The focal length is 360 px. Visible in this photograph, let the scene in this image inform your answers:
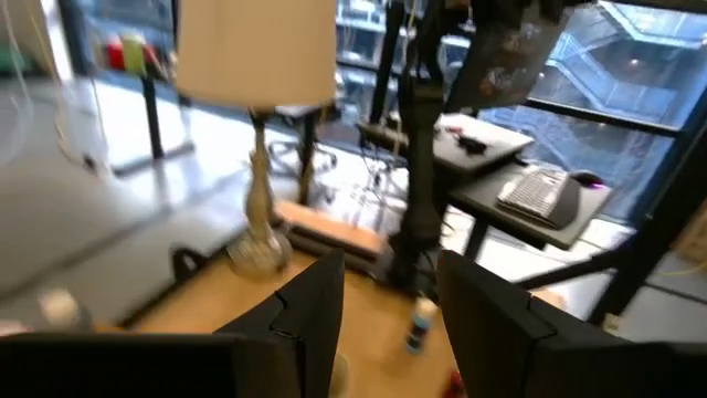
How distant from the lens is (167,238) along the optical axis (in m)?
2.138

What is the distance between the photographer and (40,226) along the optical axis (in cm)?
204.1

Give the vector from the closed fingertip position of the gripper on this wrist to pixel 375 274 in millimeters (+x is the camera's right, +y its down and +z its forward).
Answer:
(28, 134, 648)

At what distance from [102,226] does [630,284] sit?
251.8 cm

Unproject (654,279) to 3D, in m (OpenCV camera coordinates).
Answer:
(2.122, 0.546, 2.521)

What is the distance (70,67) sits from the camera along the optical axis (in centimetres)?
405.5

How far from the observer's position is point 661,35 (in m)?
2.761

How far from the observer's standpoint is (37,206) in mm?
2196

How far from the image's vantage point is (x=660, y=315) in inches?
85.97

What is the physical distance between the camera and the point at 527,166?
1.338m

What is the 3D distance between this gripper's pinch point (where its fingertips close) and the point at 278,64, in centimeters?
45.5

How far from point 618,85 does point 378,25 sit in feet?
6.917

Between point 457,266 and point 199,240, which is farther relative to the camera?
point 199,240

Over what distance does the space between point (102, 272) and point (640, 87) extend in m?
4.037

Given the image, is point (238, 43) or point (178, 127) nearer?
point (238, 43)

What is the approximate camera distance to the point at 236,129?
388.5cm

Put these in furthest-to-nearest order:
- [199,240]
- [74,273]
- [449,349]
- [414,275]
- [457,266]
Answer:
[199,240] → [74,273] → [414,275] → [449,349] → [457,266]

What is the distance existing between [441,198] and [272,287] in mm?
632

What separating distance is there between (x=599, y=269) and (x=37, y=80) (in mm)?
5618

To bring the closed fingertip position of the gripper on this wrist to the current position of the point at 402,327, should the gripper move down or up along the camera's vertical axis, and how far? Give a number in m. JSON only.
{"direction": "down", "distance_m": 0.213}

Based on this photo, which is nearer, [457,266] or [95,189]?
[457,266]

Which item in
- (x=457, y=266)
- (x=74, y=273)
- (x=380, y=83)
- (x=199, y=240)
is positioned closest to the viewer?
(x=457, y=266)

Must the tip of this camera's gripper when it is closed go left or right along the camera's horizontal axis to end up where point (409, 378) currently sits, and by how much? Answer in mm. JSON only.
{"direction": "right", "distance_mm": 74}

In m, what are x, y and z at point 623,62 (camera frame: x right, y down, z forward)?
(2.208, -1.160, 2.926)

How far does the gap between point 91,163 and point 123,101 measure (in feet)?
5.296

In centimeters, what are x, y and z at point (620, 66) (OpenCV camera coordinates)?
(219.6, -113.1, 294.8)

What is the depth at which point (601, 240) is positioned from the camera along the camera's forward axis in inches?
113.90
